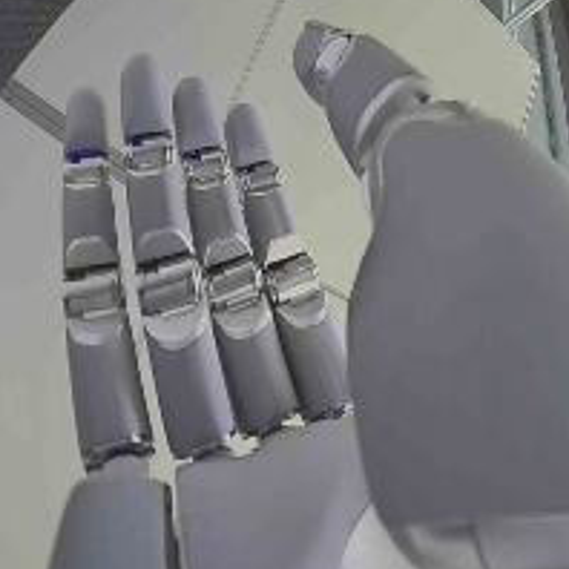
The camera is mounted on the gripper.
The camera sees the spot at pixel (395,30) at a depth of 1259mm.
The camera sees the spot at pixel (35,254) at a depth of 1127mm.
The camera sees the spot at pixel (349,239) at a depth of 1463mm.
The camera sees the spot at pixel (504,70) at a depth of 1329mm.
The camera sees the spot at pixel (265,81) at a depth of 1281mm.
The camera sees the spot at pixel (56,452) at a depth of 1325mm.
